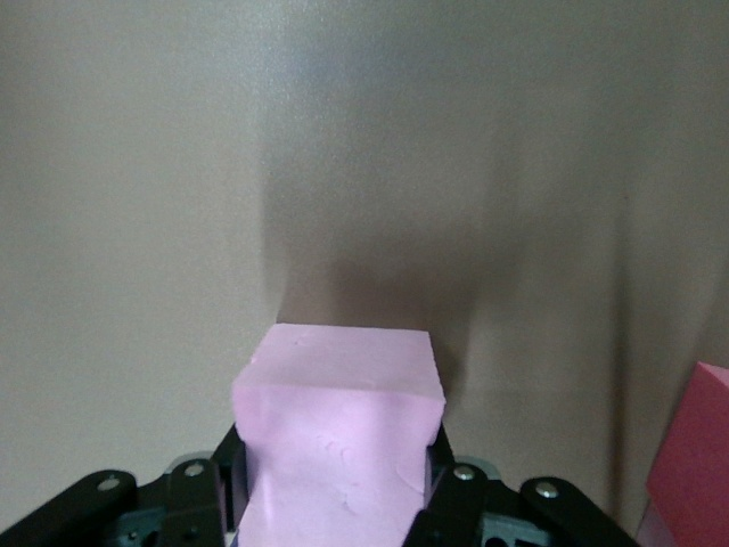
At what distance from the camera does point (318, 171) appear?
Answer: It's 0.168 m away.
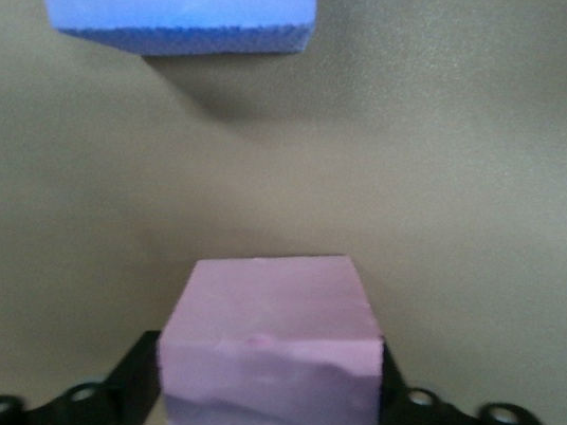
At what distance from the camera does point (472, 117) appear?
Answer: It's 0.151 m away.
